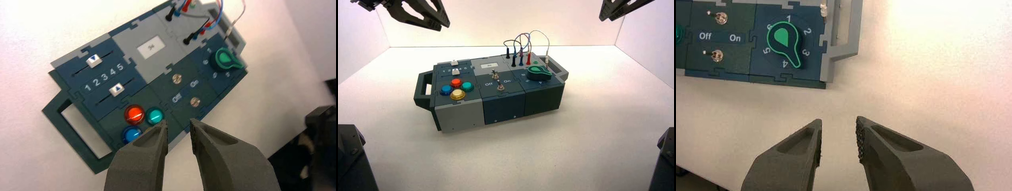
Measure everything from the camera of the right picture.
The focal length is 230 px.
* **the bottom switch seen at (718, 55) camera distance:** 12.1 inches.
* **the surface at (718, 48) camera distance:** 12.3 inches.
* **the surface at (724, 185) camera distance:** 16.0 inches.
* **the surface at (865, 28) camera distance:** 15.1 inches.
* **the surface at (1009, 21) camera distance:** 14.7 inches.
* **the surface at (832, 137) camera distance:** 15.4 inches.
* **nearer the camera, the surface at (786, 60) or the surface at (743, 88):** The surface at (786, 60).
* **d(the surface at (832, 137), the bottom switch seen at (718, 55)):** 8.5 inches.
